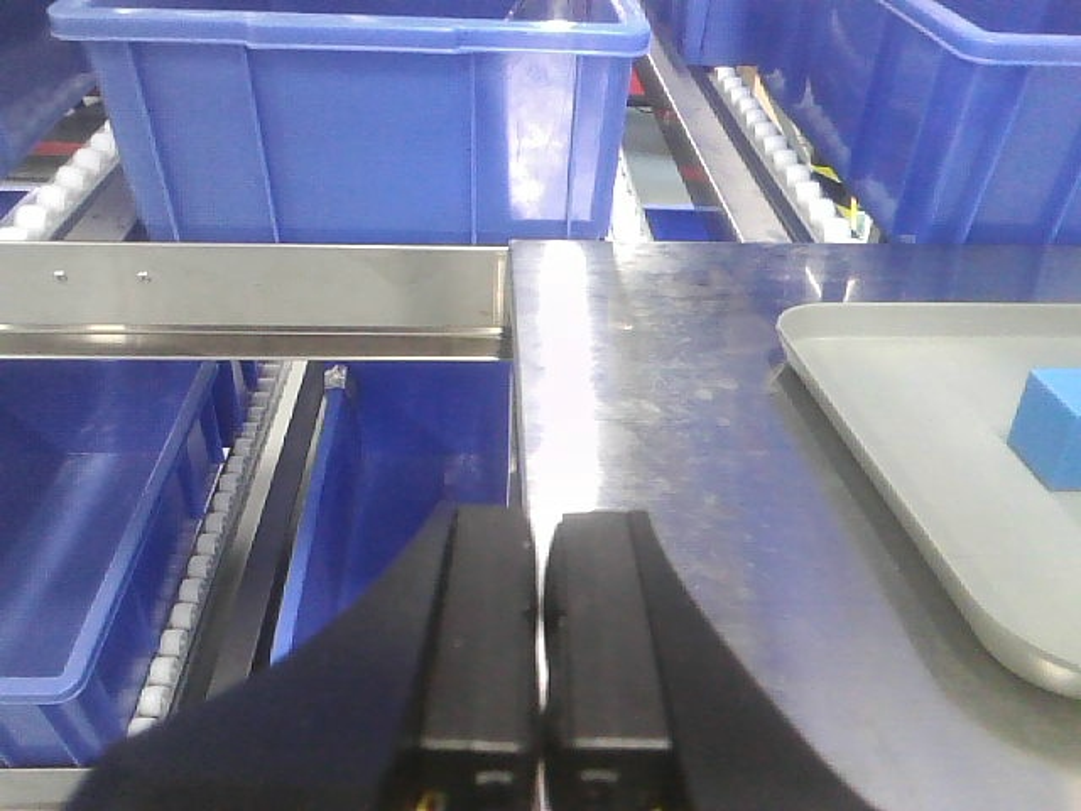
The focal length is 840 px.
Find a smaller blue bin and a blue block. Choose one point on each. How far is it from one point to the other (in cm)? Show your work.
Smaller blue bin: pixel (414, 438), depth ≈ 115.4 cm
Blue block: pixel (1044, 435), depth ≈ 32.9 cm
Difference in the image plane ≈ 36.2 cm
Depth difference = 115.4 - 32.9 = 82.5 cm
Straight-line distance = √(difference in the image plane² + depth difference²) = √(36.2² + 82.5²) = 90.1 cm
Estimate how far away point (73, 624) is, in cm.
90.8
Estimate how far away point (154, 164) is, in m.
0.538
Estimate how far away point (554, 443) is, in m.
0.358
